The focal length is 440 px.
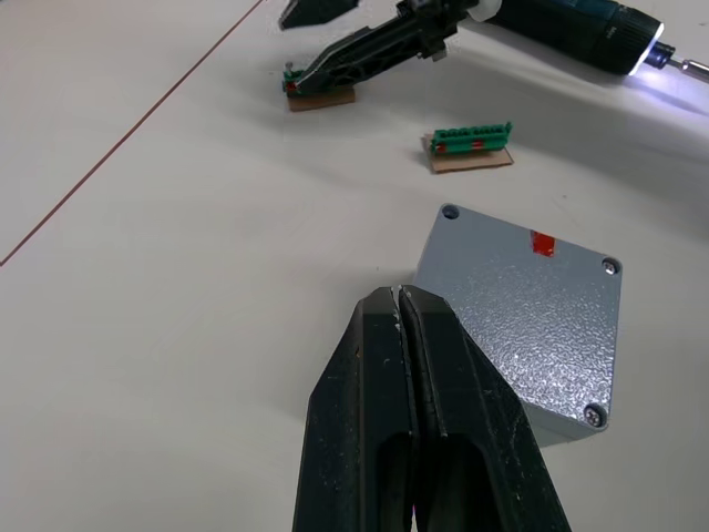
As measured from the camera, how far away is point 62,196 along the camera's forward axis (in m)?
0.245

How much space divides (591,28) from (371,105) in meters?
0.163

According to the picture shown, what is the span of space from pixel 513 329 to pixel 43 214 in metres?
0.248

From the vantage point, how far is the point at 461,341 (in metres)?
0.071

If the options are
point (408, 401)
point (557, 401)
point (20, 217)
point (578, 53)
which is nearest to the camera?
point (408, 401)

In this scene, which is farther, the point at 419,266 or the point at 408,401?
the point at 419,266

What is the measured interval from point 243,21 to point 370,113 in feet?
0.461

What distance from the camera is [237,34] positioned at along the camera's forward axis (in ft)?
1.069

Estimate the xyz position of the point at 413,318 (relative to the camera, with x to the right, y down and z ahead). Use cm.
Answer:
(1.0, 0.9, 7.7)

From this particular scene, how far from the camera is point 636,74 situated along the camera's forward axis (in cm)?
32.1

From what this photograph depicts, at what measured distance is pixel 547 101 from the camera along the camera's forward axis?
30.2cm

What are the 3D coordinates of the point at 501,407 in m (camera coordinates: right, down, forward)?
(0.021, 0.020, 0.063)

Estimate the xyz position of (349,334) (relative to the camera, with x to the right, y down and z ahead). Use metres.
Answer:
(-0.001, 0.012, 0.076)

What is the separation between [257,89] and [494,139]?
0.527 feet

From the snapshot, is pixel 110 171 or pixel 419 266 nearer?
pixel 419 266

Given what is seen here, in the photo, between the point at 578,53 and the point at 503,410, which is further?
the point at 578,53

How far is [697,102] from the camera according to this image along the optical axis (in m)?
0.306

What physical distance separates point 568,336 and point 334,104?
0.207m

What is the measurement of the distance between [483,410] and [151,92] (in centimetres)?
31.2

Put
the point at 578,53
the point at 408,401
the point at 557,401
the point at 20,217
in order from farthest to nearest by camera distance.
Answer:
the point at 578,53, the point at 20,217, the point at 557,401, the point at 408,401

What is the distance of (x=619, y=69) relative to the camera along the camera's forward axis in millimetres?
307

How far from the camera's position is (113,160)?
0.259 metres

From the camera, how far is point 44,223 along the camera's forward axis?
0.235 meters
